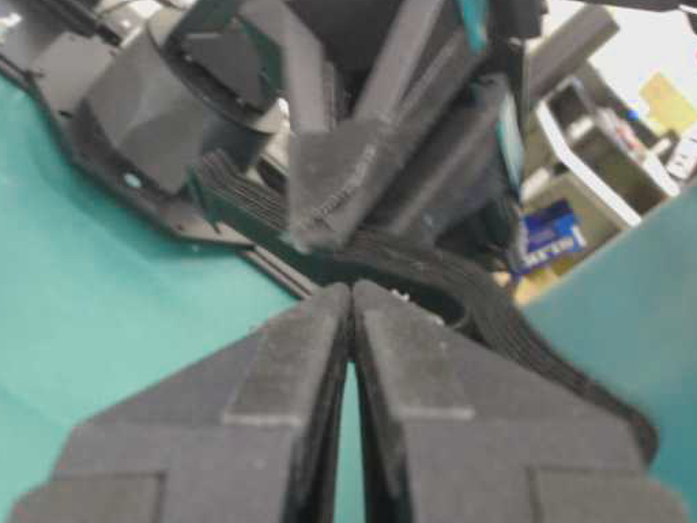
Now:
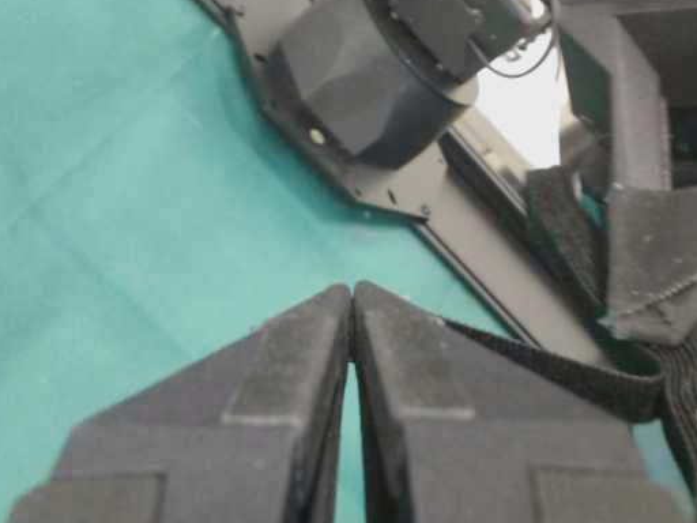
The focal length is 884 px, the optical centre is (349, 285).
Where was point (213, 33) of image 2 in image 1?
[15, 97]
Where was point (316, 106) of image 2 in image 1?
[127, 152]
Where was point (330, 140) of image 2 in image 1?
[145, 183]
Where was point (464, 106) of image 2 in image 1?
[271, 135]
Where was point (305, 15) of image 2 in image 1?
[108, 70]
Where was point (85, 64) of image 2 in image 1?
out of view
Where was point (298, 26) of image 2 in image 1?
[100, 80]
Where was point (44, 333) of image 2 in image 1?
out of view
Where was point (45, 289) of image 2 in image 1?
out of view
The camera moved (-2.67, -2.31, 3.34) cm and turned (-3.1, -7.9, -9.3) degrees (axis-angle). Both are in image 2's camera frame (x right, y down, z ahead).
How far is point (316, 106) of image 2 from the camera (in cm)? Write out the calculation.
In image 1: (127, 152)
Lens distortion: small
Corrected for the turn = (127, 152) rotated by (3.1, 7.9, 9.3) degrees = (279, 82)
Disparity in x = 279 - 316 = -37 px
Pixels from centre = 279 - 349 = -70 px
Depth = (focal length * move right - pixels from centre * move ahead) / disparity = (884 * (-2.67) - (-70) * 3.34) / (-37) = (-2360.28 - (-233.8)) / (-37) = -2126.48 / (-37) = 57.5 cm
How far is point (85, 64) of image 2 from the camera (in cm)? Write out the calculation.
In image 1: out of view, so can't triangulate
Depth by eye: about 47.0 cm
